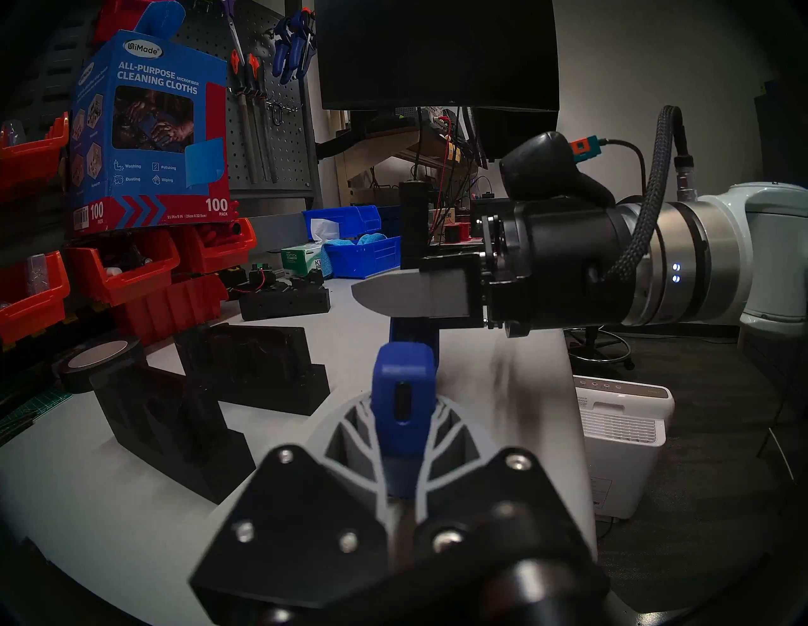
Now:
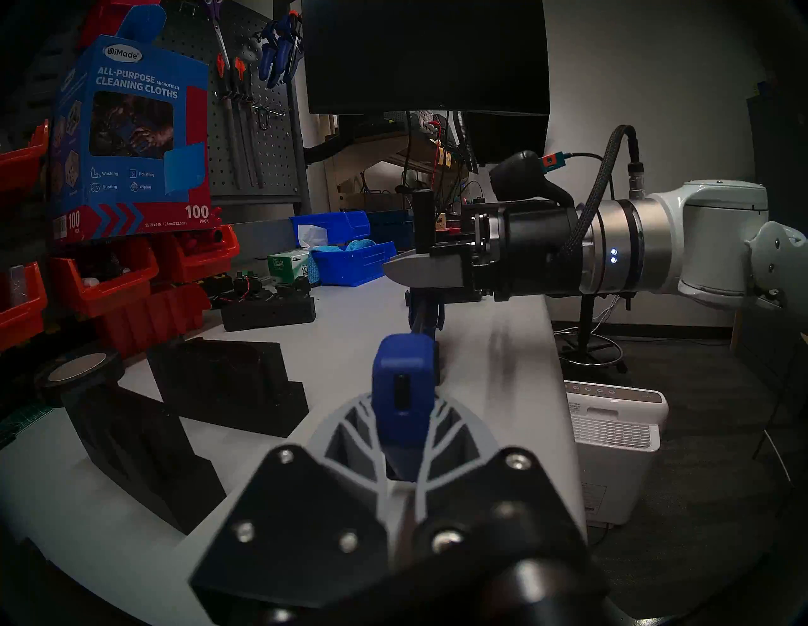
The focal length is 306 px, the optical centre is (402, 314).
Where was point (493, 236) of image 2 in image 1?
moved
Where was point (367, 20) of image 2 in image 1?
[379, 18]
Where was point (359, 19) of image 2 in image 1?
[371, 16]
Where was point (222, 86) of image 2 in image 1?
[236, 82]
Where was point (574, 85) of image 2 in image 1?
[584, 81]
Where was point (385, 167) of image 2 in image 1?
[395, 162]
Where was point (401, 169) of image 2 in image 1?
[410, 165]
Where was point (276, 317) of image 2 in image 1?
[292, 307]
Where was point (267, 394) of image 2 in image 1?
[292, 375]
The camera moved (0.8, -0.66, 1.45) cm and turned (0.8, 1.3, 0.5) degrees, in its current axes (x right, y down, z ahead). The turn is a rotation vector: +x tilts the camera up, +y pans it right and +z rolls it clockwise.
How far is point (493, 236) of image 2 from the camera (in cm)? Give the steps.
In image 1: it moved, so can't triangulate
Depth ≈ 22.5 cm
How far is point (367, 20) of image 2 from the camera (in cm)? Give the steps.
In image 1: (379, 18)
Lens distortion: too large to triangulate
Depth ≈ 57.3 cm
